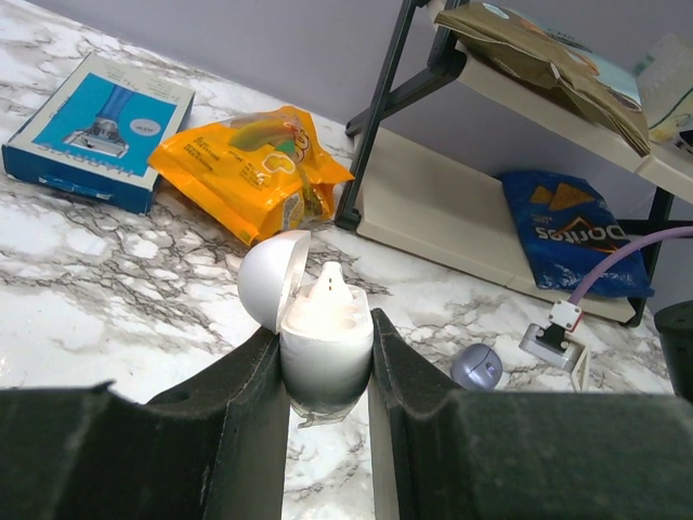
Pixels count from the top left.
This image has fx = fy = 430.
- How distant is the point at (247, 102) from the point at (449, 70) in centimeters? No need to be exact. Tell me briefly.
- Approximately 33 cm.
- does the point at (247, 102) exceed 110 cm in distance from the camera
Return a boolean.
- False
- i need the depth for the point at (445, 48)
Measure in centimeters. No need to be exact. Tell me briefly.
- 36 cm or so.
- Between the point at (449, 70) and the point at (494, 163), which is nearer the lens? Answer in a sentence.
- The closer one is the point at (449, 70).
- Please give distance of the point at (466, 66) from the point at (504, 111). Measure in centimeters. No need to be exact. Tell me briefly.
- approx 36 cm
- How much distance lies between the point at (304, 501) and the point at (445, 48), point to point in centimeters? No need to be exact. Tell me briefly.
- Roughly 38 cm.
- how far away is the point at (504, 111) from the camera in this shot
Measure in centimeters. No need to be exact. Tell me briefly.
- Close to 69 cm.
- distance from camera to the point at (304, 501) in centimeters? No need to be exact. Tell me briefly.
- Close to 30 cm.
